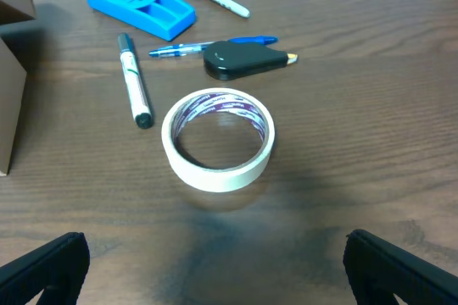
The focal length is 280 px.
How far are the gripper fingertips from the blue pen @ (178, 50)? 257 millimetres
